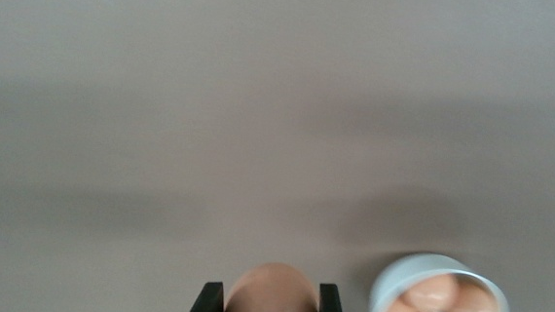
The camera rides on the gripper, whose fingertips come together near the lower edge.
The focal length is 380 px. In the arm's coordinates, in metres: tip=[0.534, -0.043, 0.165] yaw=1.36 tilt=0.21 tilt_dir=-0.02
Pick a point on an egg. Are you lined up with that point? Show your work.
Egg: at (272, 306)
Where the gripper would land: (272, 304)
Offset right in the image: about 0.000 m
Offset up in the image: about 0.009 m
Image right, in the arm's axes = (cos(yaw), sin(yaw)) = (cos(1.36), sin(1.36)) = (0.209, 0.978)
Image up, in the arm's axes = (-sin(yaw), cos(yaw)) = (-0.978, 0.209)
Move = offset right * image right + offset up * image up = 0.000 * (0.209, 0.978) + 0.009 * (-0.978, 0.209) = (-0.009, 0.002) m
Goal = tip + move = (0.534, -0.043) + (-0.009, 0.002) = (0.525, -0.041) m
Length of the move = sqrt((-0.009)^2 + 0.002^2) = 0.009 m
Lined up (within 0.02 m)? 0.009 < 0.02, so yes
